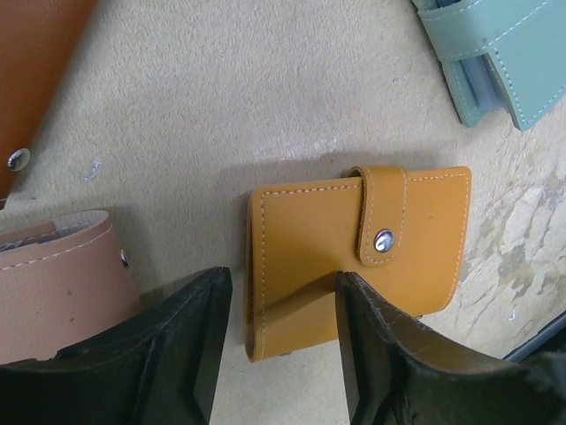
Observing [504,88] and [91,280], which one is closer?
[91,280]

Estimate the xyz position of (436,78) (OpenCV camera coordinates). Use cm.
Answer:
(6.7, -5.8, 16.3)

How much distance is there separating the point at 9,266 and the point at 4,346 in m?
0.024

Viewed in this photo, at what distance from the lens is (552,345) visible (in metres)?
0.299

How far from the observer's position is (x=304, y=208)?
0.134m

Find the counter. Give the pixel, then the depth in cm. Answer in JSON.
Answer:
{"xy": [213, 88], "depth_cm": 12.9}

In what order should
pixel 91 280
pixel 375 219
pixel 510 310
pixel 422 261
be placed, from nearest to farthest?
pixel 91 280, pixel 375 219, pixel 422 261, pixel 510 310

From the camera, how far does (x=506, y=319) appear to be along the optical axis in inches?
10.08

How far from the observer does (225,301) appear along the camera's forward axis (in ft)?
0.453

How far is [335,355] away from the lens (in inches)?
7.77

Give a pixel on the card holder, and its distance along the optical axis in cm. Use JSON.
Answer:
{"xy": [310, 248], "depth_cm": 14.0}

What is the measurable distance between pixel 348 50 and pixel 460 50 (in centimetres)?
4.2

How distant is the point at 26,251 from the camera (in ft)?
0.334

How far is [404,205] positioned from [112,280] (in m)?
0.107

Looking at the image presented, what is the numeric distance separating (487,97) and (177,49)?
0.127 metres

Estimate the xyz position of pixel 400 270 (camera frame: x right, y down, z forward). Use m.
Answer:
(0.051, 0.025, 0.162)

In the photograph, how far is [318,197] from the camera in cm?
13.5

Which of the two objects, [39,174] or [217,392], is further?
[217,392]

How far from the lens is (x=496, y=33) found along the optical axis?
131mm
